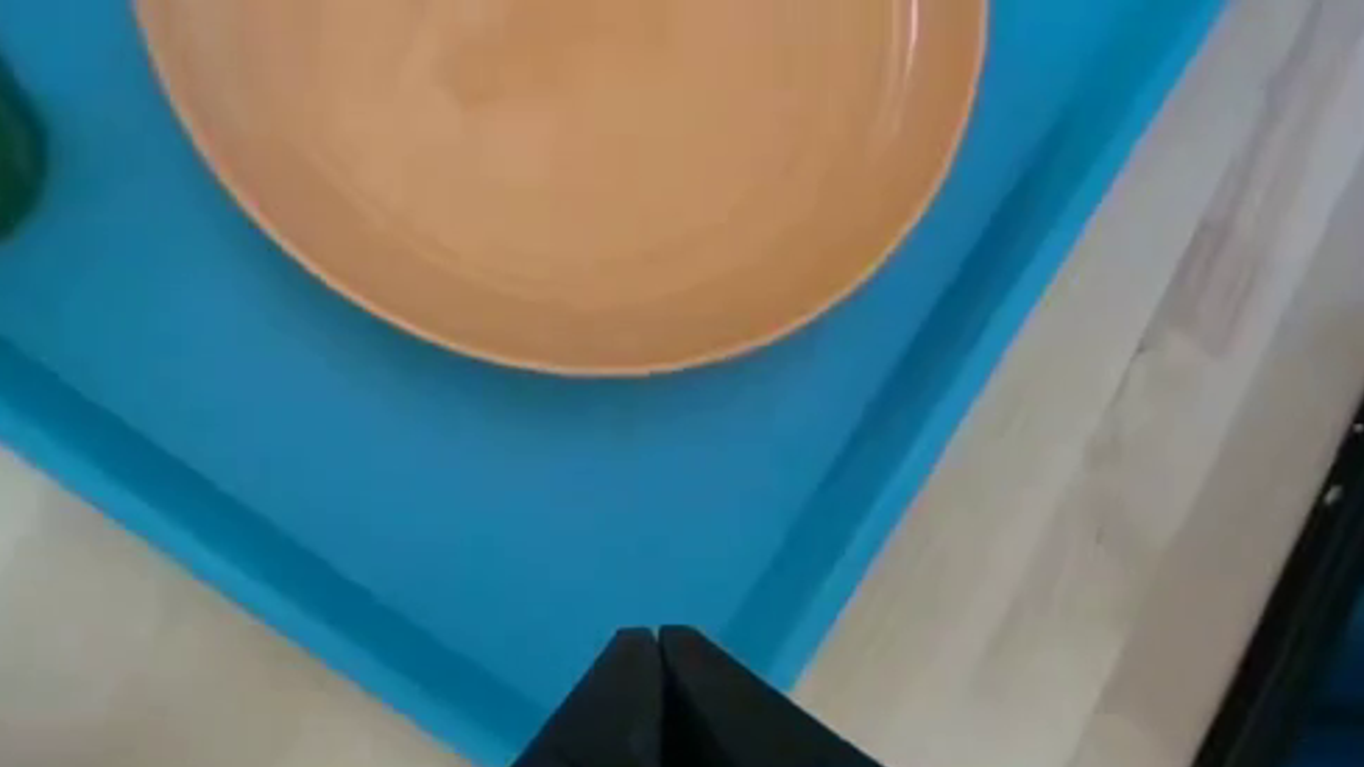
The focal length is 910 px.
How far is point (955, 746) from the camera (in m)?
0.309
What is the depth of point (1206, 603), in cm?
32.9
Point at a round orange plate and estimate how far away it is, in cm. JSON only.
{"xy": [595, 182], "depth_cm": 28.7}
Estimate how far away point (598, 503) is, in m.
0.284
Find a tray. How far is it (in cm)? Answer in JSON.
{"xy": [453, 511], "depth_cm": 27.6}
